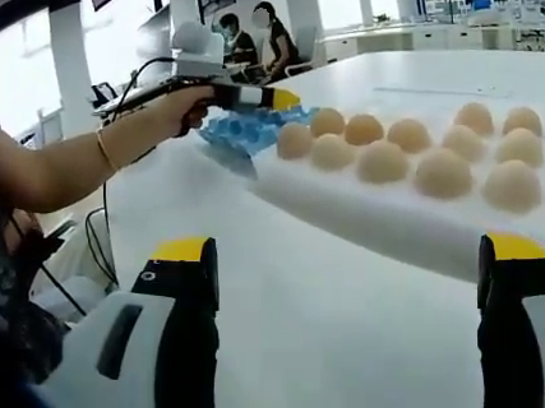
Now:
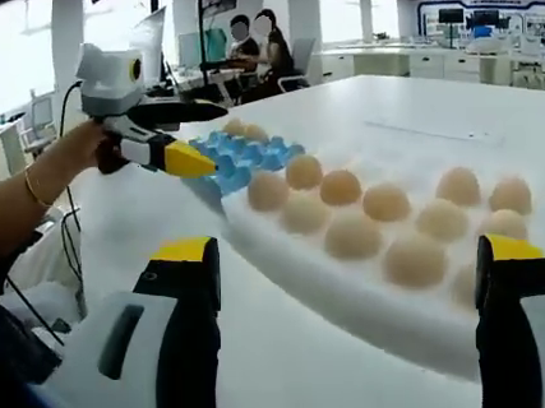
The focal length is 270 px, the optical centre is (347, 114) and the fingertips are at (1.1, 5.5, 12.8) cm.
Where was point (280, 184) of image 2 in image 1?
[307, 133]
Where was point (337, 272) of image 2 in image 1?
[369, 195]
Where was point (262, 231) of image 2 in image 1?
[293, 175]
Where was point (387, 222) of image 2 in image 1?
[411, 153]
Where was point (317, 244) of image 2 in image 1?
[347, 176]
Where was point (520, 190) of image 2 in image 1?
[530, 118]
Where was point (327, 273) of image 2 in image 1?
[359, 198]
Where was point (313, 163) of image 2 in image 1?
[335, 115]
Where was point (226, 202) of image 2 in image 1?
[256, 159]
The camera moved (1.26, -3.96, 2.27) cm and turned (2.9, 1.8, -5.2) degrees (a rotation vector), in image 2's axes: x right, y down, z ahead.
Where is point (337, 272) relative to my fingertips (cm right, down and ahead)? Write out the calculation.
In image 1: (369, 195)
Lens distortion: too large to triangulate
Depth by eye ≈ 16.6 cm
Right of the camera ≈ -0.7 cm
Down from the camera ≈ 11.0 cm
From the fingertips = (right, down, depth) − fingertips = (-0.7, 11.0, 16.6) − (1.1, 5.5, 12.8) = (-1.8, 5.5, 3.8) cm
Between the fingers? no
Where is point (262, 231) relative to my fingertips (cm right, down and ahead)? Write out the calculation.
In image 1: (293, 175)
Lens distortion: too large to triangulate
Depth by eye ≈ 21.3 cm
Right of the camera ≈ -7.5 cm
Down from the camera ≈ 10.3 cm
From the fingertips = (right, down, depth) − fingertips = (-7.5, 10.3, 21.3) − (1.1, 5.5, 12.8) = (-8.6, 4.8, 8.5) cm
Between the fingers? no
